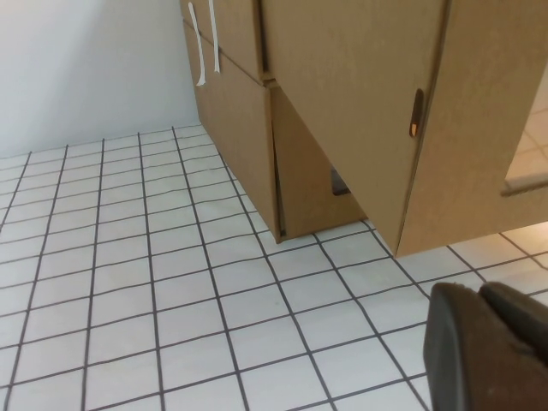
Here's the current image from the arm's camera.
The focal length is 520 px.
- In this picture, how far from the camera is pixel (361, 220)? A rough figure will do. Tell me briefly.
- About 38cm.
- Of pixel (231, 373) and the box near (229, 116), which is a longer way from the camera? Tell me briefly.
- The box near (229, 116) is further.
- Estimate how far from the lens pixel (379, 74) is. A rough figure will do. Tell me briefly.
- Estimated at 19cm.
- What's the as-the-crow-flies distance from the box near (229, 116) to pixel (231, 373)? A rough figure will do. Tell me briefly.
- Straight line: 22cm.
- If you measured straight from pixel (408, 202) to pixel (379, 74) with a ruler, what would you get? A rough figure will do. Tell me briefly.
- 5cm
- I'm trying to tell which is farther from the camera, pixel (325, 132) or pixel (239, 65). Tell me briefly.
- Farther: pixel (239, 65)
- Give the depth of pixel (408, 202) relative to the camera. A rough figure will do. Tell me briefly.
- That's 19cm.
